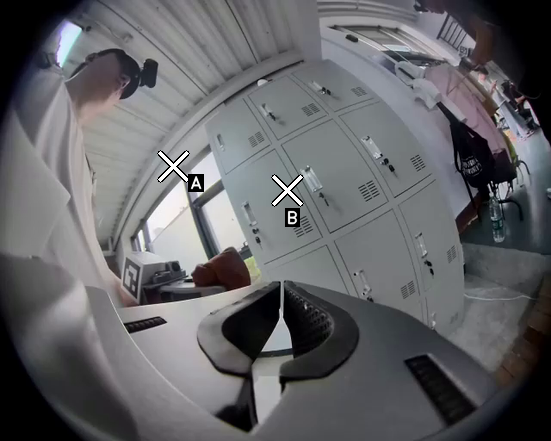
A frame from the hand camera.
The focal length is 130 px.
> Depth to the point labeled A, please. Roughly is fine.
About 159 cm
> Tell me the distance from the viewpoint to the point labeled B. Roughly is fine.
About 50 cm
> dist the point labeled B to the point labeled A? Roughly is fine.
About 208 cm
